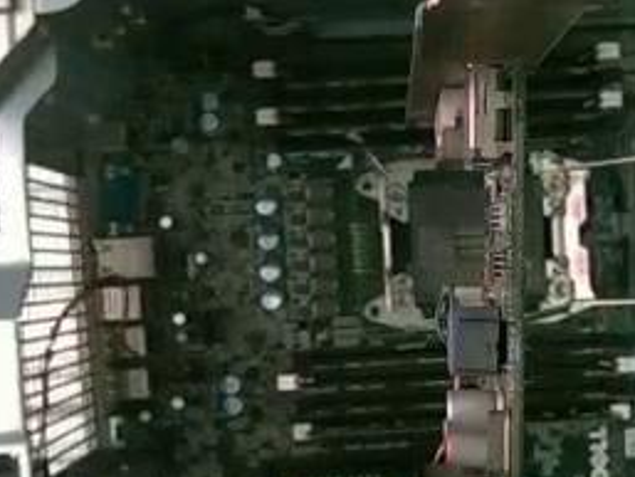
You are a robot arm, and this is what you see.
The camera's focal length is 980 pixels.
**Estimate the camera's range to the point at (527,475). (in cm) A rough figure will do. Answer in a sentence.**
Measured from the camera, the point at (527,475) is 43 cm away.

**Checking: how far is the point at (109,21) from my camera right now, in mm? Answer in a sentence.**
Measured from the camera, the point at (109,21) is 352 mm away.

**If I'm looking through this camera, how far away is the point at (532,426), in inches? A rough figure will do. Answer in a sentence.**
Along the camera's viewing axis, the point at (532,426) is 17 in out.

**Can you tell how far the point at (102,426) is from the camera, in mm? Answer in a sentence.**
The camera is separated from the point at (102,426) by 409 mm.

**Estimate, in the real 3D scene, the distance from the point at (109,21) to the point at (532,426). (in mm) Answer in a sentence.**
The point at (109,21) and the point at (532,426) are 243 mm apart.

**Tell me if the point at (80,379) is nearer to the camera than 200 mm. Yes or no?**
No.

